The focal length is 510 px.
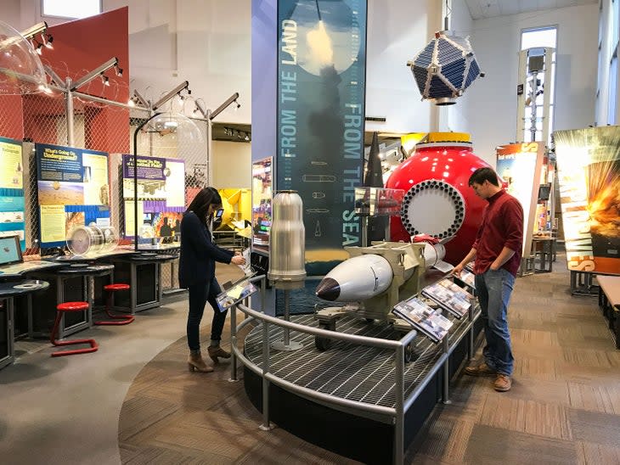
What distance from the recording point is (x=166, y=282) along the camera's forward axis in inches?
345

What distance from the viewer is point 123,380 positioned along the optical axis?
4.34 m

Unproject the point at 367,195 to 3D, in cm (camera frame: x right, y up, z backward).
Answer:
(48, 31, -424)

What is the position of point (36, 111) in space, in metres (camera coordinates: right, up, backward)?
(-5.72, 2.53, -10.65)

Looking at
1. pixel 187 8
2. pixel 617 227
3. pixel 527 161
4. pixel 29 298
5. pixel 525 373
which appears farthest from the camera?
pixel 187 8

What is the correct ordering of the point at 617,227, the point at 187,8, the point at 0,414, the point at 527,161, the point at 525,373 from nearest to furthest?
the point at 0,414, the point at 525,373, the point at 617,227, the point at 527,161, the point at 187,8

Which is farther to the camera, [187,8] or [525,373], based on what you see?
[187,8]

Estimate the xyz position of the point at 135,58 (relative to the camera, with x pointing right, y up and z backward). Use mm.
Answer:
(-4523, 4501, -13180)

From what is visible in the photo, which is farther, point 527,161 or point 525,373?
point 527,161

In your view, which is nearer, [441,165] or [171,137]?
[441,165]

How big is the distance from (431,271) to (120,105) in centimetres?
516

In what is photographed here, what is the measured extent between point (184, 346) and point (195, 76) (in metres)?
9.86

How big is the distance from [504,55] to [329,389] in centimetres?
1843

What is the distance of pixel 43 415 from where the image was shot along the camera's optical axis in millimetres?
3619

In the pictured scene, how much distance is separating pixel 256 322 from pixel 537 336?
320cm

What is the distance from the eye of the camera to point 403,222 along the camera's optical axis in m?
5.04

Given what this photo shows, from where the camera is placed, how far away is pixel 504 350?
4.09 meters

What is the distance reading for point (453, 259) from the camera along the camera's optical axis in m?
5.17

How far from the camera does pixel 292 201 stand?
370 cm

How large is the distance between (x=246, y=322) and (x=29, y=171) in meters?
3.64

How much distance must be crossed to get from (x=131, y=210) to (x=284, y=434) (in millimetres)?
5405

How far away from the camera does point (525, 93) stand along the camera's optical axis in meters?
15.4

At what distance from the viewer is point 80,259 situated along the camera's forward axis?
6.11 m
